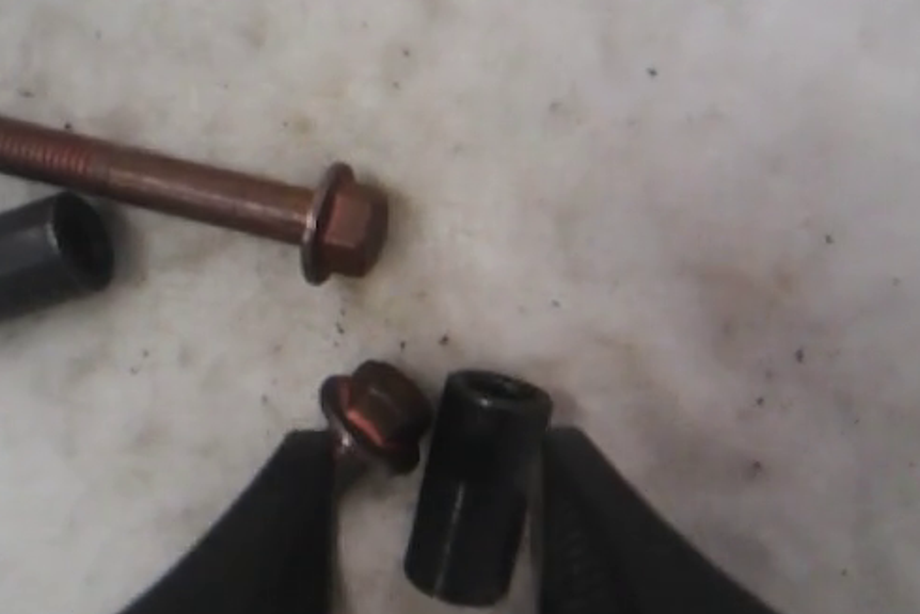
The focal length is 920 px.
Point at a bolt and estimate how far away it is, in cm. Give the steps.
Pixel: (379, 413)
Opposite edges: (363, 365), (397, 473)
Apparent size = sqrt((397 - 363)**2 + (473 - 365)**2) = 113 px
True size ~ 1.8 cm
Depth = focal length * true size / apparent size = 920 * 1.8 / 113 = 14.7 cm
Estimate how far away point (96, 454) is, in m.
0.165
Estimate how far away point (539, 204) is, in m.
0.153
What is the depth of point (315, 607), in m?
0.101
